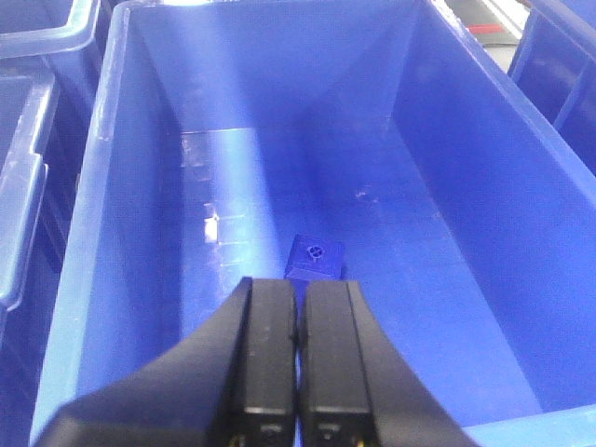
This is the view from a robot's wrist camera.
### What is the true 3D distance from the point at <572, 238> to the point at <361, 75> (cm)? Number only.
32.8

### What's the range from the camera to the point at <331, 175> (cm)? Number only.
54.9

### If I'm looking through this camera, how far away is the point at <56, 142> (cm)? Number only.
37.5

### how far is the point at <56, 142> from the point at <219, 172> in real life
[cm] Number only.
20.4

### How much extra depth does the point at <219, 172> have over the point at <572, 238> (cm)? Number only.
22.6

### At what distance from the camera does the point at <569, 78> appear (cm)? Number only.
48.9

